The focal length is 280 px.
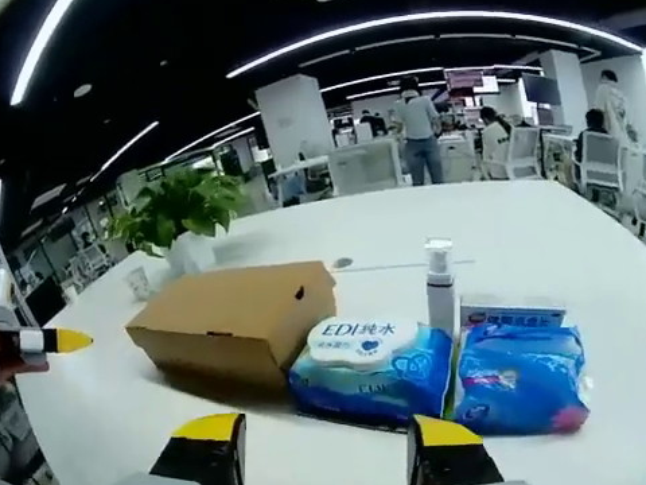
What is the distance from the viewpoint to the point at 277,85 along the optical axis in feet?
16.43

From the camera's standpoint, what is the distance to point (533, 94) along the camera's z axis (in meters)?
2.35

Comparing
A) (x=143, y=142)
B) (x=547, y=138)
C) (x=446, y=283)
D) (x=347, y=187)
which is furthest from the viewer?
(x=143, y=142)

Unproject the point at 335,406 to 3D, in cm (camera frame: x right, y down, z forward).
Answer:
(1.2, 15.3, 23.5)

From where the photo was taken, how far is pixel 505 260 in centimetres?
41.1

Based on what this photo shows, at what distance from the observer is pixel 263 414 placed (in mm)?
263

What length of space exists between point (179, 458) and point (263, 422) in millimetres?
230

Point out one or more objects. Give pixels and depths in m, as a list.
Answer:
- white pump bottle (440, 290): 0.266 m
- box (233, 319): 0.290 m
- blue wet-wipe pack (372, 365): 0.212 m

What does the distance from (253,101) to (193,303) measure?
5.88 metres

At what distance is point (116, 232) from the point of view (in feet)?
2.07

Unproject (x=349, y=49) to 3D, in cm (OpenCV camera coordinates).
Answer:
(46.1, -362.9, 439.0)

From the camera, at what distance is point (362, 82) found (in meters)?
5.63

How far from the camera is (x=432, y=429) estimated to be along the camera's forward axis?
8.0 cm

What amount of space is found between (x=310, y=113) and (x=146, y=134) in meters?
3.24

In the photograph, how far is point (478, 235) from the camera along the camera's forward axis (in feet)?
1.72

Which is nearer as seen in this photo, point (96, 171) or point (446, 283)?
point (446, 283)

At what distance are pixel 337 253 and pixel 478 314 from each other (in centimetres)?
39.0

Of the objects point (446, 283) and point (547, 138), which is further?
point (547, 138)
